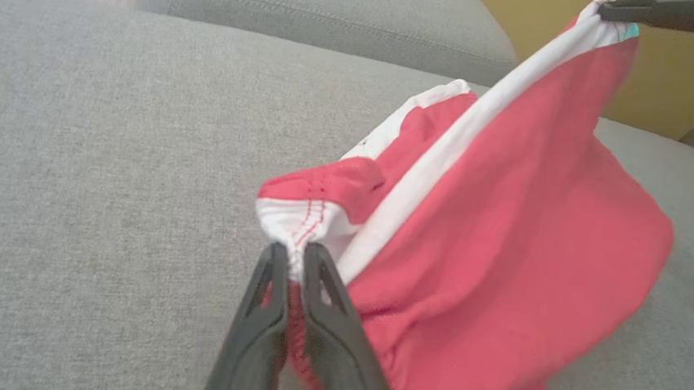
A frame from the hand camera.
**Question:** Which is farther from the spot the photo was taken from, point x=242, y=109 or point x=369, y=47? Tell me briefly.
**Answer:** Point x=369, y=47, I'd say.

**Question:** Find the real distance, not the image one, between point x=369, y=47 and point x=360, y=244. (in mm) Tell me briefly.
**Answer:** Around 460 mm, point to point.

**Question:** What is the distance between the camera and point x=105, y=221? (in mm) Answer in a sentence.
**Answer:** It's 161 mm away.

**Question:** Which lies at a shorter distance from the camera: point x=360, y=244 or point x=479, y=17? Answer in a sentence.
**Answer:** Pretty sure it's point x=360, y=244.

**Question:** Which is at a greater distance from the camera, point x=167, y=106 or point x=108, y=366? Answer in a sentence.
**Answer:** I'd go with point x=167, y=106.

**Question:** Distance between point x=105, y=221 and point x=479, y=17 please
(in mm) Answer in a sentence.
**Answer:** It comes to 655 mm.

